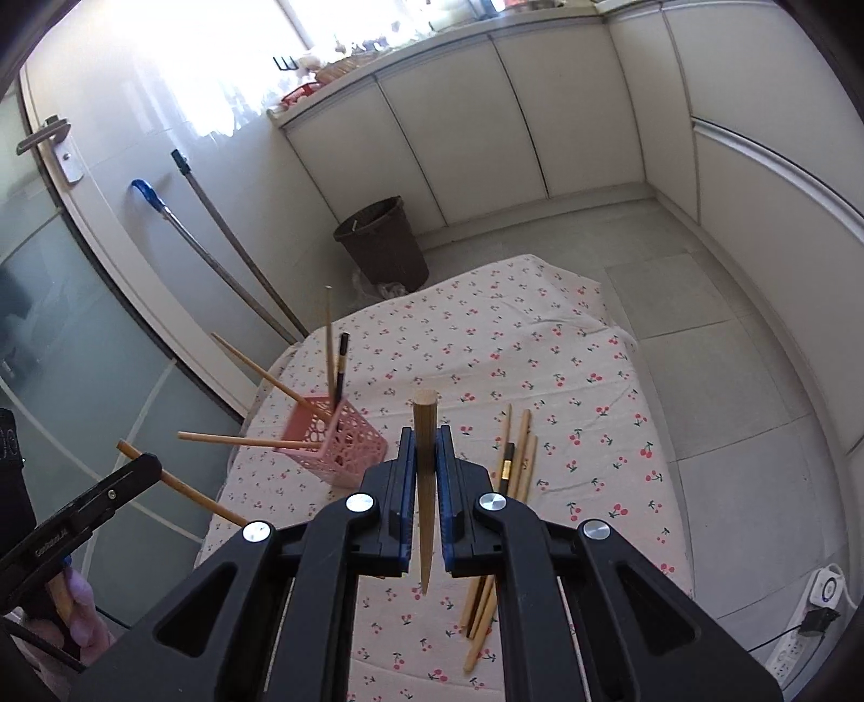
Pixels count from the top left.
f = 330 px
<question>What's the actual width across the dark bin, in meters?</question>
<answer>0.215 meters</answer>
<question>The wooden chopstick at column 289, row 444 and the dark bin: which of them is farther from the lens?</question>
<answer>the dark bin</answer>
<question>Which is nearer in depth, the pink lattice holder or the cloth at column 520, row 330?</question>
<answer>the pink lattice holder</answer>
